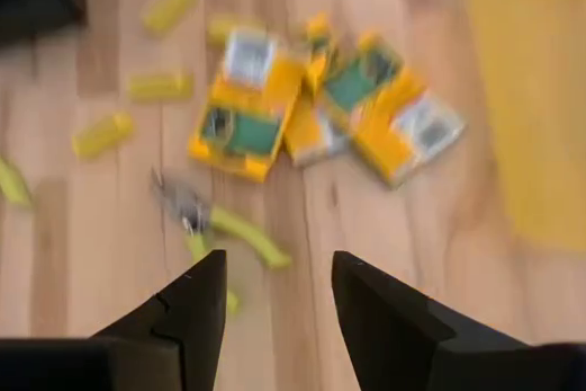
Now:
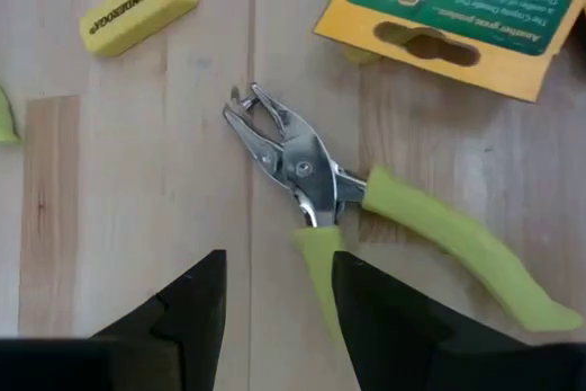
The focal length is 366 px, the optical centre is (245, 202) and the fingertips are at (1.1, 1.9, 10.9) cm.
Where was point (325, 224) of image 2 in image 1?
[197, 234]
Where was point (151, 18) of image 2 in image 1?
[110, 137]
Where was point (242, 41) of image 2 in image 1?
[156, 148]
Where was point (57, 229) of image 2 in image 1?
[56, 254]
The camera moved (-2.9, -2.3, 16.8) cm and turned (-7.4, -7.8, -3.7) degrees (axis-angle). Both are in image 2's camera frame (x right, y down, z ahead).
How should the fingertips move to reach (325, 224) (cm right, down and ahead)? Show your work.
Same point in image 1: (197, 234)
Lens distortion: small
With the camera's turn undone = (197, 234) rotated by (7.4, 7.8, 3.7) degrees = (247, 185)
Shift in x = 247 - 325 = -78 px
Pixels from centre = 247 - 245 = 2 px
Depth = (focal length × move right - pixels from centre × move ahead) / shift = (366 × (-2.9) - 2 × 16.8) / (-78) = (-1061.4 - 33.6) / (-78) = -1095 / (-78) = 14.0 cm
Right of the camera = (x - centre x) × depth / focal length = (325 - 245) × 14.0 / 366 = 3.1 cm
Down from the camera = (y - centre y) × depth / focal length = (224 - 202) × 14.0 / 366 = 0.8 cm
From the fingertips = (right, down, depth) - fingertips = (3.1, 0.8, 14.0) - (1.1, 1.9, 10.9) = (2.0, -1.1, 3.1) cm
Between the fingers? no
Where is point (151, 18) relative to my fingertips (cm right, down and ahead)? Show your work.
Same point in image 1: (110, 137)
Lens distortion: small
With the camera's turn undone = (110, 137) rotated by (7.4, 7.8, 3.7) degrees = (167, 83)
Shift in y = 83 - 18 = 65 px
Pixels from centre = 83 - 202 = -119 px
Depth = (focal length × move down - pixels from centre × move ahead) / shift = (366 × (-2.3) - (-119) × 16.8) / 65 = (-841.8 - (-1999.2)) / 65 = 1157.4 / 65 = 17.8 cm
Right of the camera = (x - centre x) × depth / focal length = (151 - 245) × 17.8 / 366 = -4.6 cm
Down from the camera = (y - centre y) × depth / focal length = (18 - 202) × 17.8 / 366 = -8.9 cm
From the fingertips = (right, down, depth) - fingertips = (-4.6, -8.9, 17.8) - (1.1, 1.9, 10.9) = (-5.7, -10.8, 6.9) cm
Between the fingers? no
